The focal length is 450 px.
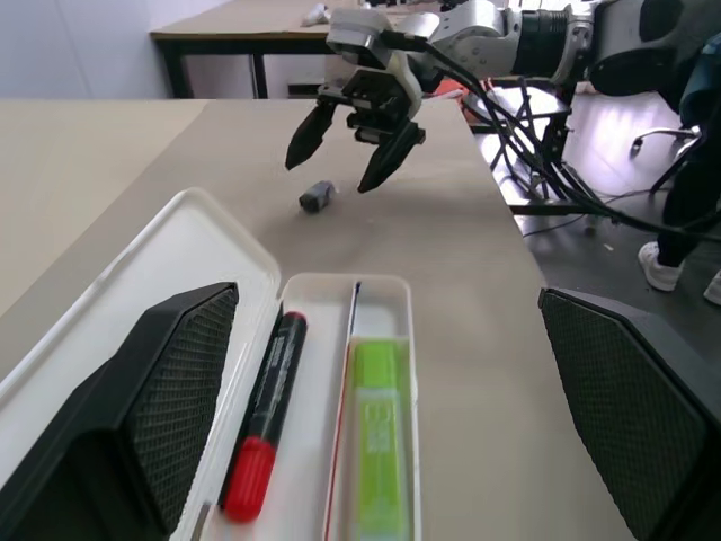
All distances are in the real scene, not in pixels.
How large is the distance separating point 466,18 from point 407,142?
4.34 inches

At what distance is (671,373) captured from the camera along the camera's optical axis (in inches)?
2.48

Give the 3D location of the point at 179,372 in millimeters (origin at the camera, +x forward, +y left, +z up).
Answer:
(70, 28, -16)

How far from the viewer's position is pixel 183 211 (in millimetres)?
255

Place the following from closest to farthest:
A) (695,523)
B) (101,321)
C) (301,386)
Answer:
(695,523) < (101,321) < (301,386)

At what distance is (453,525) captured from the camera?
0.644ft

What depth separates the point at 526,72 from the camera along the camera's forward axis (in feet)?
1.264

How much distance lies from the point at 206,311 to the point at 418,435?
7.02 inches

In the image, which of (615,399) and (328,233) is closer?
(615,399)

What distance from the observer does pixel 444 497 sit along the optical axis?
0.679ft

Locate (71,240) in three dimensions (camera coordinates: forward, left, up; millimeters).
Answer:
(395, 257, 28)

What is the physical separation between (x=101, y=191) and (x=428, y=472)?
441mm

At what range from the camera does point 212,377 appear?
0.085 m

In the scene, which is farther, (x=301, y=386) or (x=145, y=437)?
(x=301, y=386)

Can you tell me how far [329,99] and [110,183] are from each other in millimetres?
269

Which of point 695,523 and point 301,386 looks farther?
point 301,386

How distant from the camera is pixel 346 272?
346mm

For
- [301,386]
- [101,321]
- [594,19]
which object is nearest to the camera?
[101,321]

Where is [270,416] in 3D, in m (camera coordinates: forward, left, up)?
(0.231, 0.046, -0.075)

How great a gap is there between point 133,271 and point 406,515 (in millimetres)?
167

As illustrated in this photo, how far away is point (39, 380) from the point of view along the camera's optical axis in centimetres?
16.0

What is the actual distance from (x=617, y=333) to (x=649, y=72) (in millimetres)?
374

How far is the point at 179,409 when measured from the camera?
7.0 cm
